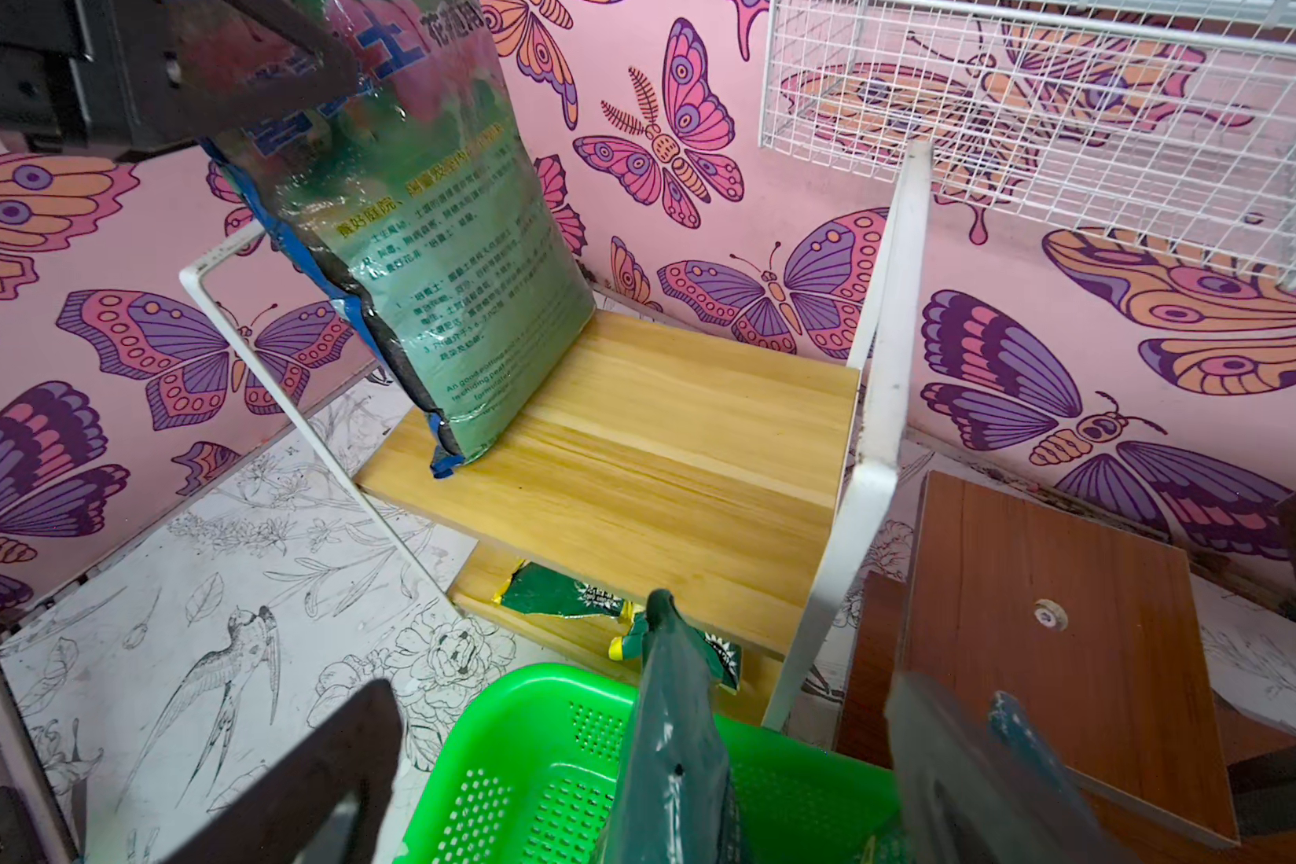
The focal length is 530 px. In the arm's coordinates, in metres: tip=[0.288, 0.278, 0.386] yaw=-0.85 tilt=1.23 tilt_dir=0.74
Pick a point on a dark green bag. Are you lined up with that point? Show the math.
Dark green bag: pixel (671, 763)
Spot straight below the gripper: (661, 800)
Offset right in the picture ≈ 0.003 m
Offset up in the picture ≈ 0.008 m
Picture right, in the arm's axes = (cos(yaw), sin(yaw)) = (cos(-0.85), sin(-0.85)) = (0.660, -0.751)
Picture up, in the arm's axes = (-sin(yaw), cos(yaw)) = (0.751, 0.660)
Move = offset right · picture right + offset up · picture up = 0.003 · (0.660, -0.751) + 0.008 · (0.751, 0.660) = (0.008, 0.003) m
Goal = tip + move = (0.288, 0.278) + (0.008, 0.003) = (0.296, 0.281) m
Distance to move = √(0.008² + 0.003²) = 0.009 m
Lined up (within 0.02 m)? 0.009 < 0.02, so yes
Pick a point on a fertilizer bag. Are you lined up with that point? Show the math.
Fertilizer bag: pixel (436, 273)
Spot straight below the gripper: (661, 800)
Offset right in the picture ≈ -0.112 m
Offset up in the picture ≈ 0.205 m
Picture right, in the arm's axes = (cos(yaw), sin(yaw)) = (cos(-0.85), sin(-0.85)) = (0.660, -0.751)
Picture up, in the arm's axes = (-sin(yaw), cos(yaw)) = (0.751, 0.660)
Move = offset right · picture right + offset up · picture up = -0.112 · (0.660, -0.751) + 0.205 · (0.751, 0.660) = (0.080, 0.219) m
Goal = tip + move = (0.288, 0.278) + (0.080, 0.219) = (0.368, 0.497) m
Distance to move = √(0.080² + 0.219²) = 0.233 m
Lined up (within 0.02 m)? 0.233 ≥ 0.02, so no
